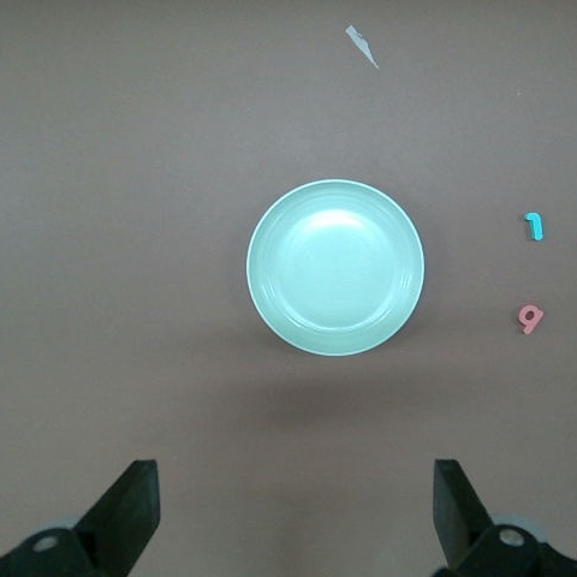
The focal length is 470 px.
Query: What lateral offset do the fingertips have to make up to be aligned with the green plate @ (335, 263)?
Result: 2.0 cm right.
Query: In the hand cam, gripper up or down to aim squarely at the green plate @ (335, 263)?
Result: Up.
Query: how far forward along the gripper's axis is the green plate @ (335, 263) relative to the finger tips
Result: 38.2 cm.
